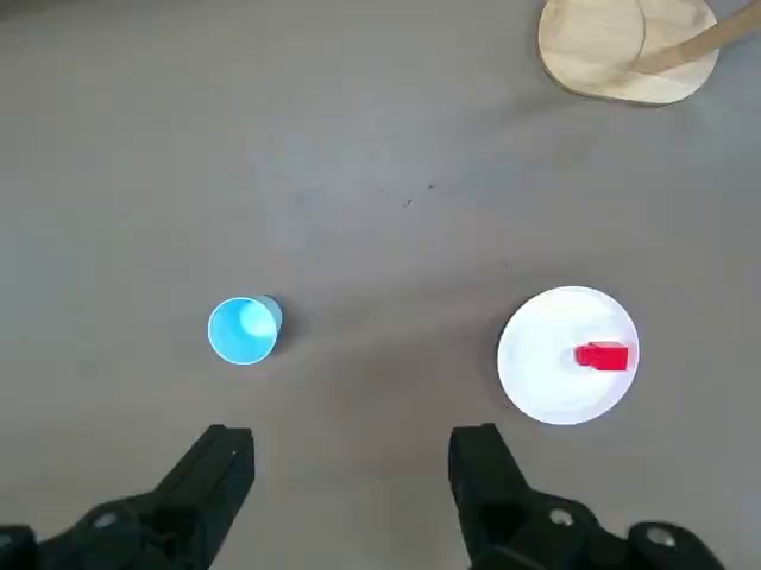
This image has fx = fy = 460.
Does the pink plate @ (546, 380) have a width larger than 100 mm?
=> yes
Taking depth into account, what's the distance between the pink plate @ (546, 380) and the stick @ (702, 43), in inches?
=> approx. 17 in
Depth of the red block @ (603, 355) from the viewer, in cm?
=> approx. 57 cm
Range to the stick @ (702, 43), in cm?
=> approx. 52 cm
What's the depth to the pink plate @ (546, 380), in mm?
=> approx. 599 mm
